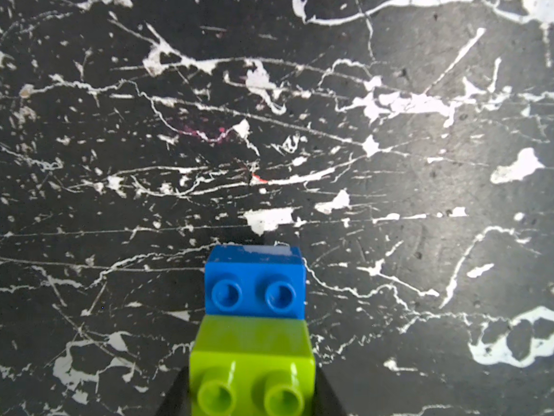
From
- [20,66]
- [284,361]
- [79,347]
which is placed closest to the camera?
[284,361]

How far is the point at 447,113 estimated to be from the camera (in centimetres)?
13.0

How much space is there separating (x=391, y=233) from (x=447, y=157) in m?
0.035

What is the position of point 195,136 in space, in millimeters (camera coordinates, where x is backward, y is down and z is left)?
(-128, -27, 34)

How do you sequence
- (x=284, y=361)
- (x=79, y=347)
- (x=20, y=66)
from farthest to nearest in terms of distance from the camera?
1. (x=79, y=347)
2. (x=20, y=66)
3. (x=284, y=361)

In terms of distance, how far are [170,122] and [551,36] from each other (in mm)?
147

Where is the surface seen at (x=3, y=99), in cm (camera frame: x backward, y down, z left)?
(-12.3, -4.2, 11.3)

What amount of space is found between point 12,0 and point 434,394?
235 millimetres

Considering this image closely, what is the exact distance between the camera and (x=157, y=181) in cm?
13.1

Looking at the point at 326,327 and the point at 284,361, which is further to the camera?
the point at 326,327

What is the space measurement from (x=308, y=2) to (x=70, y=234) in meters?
0.132

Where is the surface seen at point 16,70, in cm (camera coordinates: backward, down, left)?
(-12.1, -5.2, 10.6)

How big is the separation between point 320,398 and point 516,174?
11.5 centimetres

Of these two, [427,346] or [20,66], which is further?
[427,346]

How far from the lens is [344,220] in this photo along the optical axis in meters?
0.136

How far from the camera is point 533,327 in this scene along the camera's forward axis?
14.6cm

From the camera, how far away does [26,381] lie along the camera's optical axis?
14.5cm

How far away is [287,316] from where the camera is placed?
0.332ft

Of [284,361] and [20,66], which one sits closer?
[284,361]

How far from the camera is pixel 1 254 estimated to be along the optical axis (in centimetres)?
13.4

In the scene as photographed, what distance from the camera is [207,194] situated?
0.434 ft

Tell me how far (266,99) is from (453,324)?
0.394ft

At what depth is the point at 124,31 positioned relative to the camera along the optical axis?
0.120 metres
